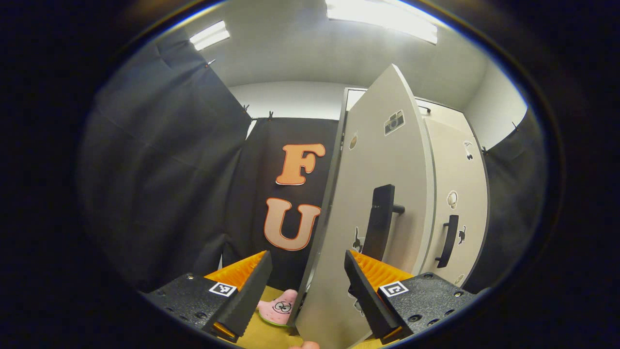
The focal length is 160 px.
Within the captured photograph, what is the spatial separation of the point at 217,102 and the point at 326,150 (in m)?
0.783

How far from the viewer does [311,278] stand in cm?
30.6

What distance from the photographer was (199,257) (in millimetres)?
578

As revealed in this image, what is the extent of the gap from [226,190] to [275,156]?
40.9 cm

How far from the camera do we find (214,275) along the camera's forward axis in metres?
0.075

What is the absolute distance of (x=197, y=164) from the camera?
0.644m

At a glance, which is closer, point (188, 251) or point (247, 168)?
point (188, 251)

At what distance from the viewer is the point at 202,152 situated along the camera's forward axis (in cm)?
67.2

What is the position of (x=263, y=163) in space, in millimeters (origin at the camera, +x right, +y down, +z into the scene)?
(-304, -109, 1021)

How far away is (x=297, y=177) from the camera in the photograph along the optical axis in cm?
93.9

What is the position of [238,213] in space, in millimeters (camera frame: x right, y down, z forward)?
(-439, 256, 882)

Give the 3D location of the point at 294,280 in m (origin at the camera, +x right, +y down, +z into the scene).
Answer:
(-0.085, 0.742, 0.769)

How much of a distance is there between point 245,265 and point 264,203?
863mm

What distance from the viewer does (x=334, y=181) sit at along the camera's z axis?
38.3 cm

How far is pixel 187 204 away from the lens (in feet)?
1.875

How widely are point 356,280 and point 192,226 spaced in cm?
82.0

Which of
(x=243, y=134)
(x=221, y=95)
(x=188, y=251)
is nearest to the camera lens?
(x=188, y=251)

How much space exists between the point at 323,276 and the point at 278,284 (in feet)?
2.595

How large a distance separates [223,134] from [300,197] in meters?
0.659

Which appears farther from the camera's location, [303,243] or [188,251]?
[303,243]

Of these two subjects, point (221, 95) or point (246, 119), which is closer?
point (221, 95)

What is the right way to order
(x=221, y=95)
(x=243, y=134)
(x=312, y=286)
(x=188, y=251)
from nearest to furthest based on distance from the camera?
(x=312, y=286), (x=188, y=251), (x=221, y=95), (x=243, y=134)

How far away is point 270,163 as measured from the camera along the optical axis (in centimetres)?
100.8
